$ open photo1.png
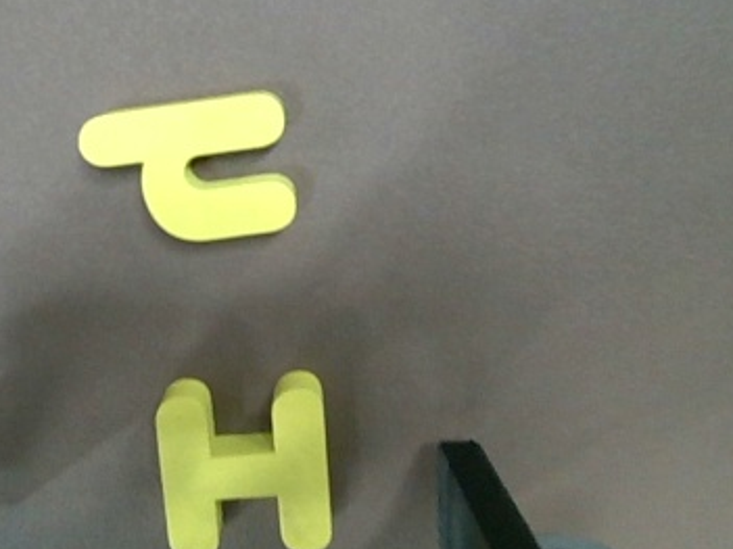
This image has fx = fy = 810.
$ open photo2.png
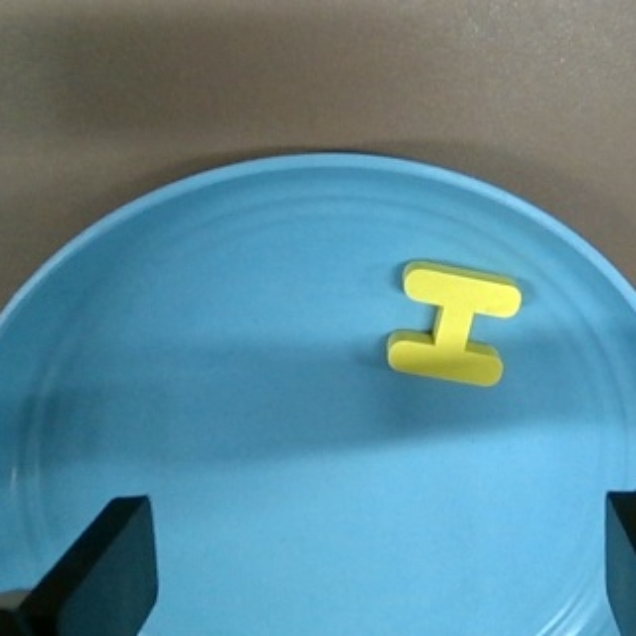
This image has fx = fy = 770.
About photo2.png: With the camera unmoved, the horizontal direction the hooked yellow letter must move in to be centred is left.
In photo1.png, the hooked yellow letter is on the left.
